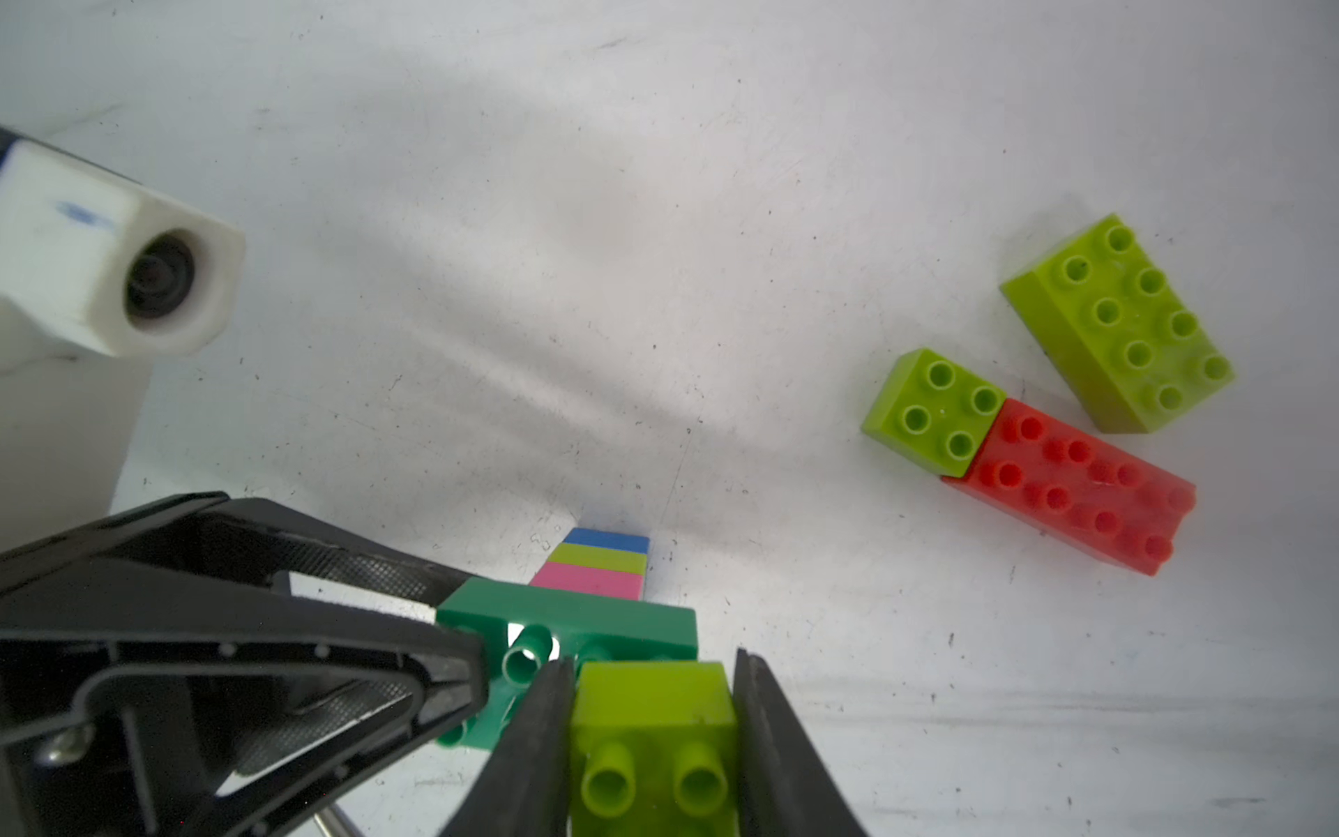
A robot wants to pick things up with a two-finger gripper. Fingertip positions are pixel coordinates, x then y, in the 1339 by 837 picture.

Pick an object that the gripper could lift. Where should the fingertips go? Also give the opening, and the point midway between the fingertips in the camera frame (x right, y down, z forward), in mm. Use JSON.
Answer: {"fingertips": [[971, 532], [1041, 391]], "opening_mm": 55, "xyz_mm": [131, 15, 173]}

